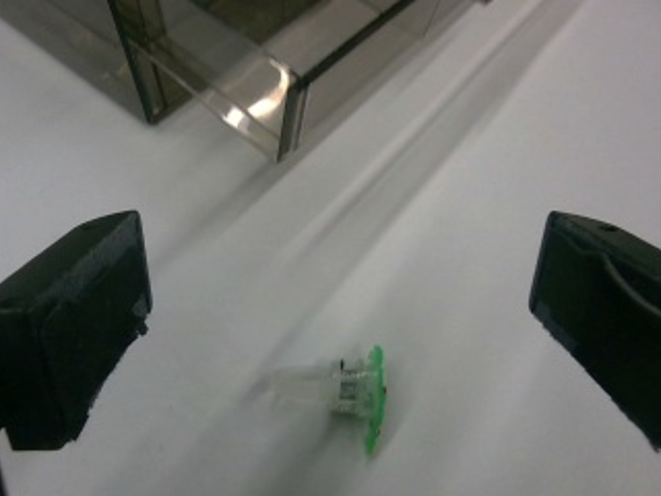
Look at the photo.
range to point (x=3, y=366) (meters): 0.061
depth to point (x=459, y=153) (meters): 0.187
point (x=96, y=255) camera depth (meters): 0.076
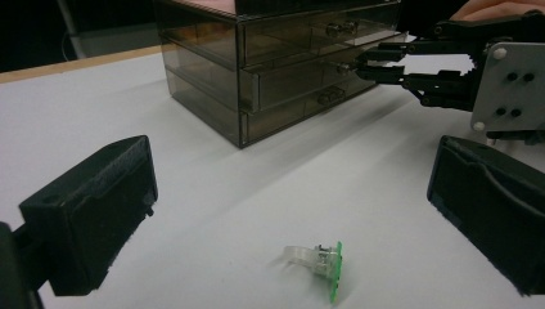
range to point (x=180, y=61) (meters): 0.264
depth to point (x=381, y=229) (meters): 0.184
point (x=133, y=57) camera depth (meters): 0.419
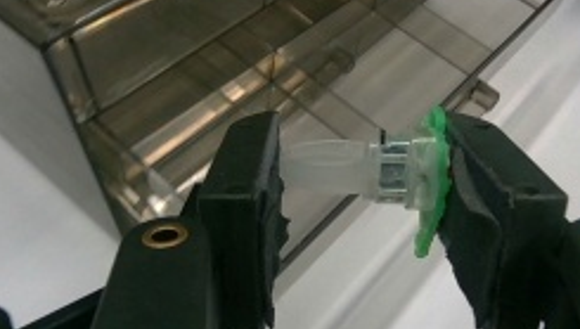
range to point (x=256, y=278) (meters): 0.080
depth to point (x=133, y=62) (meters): 0.154
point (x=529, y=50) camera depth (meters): 0.295
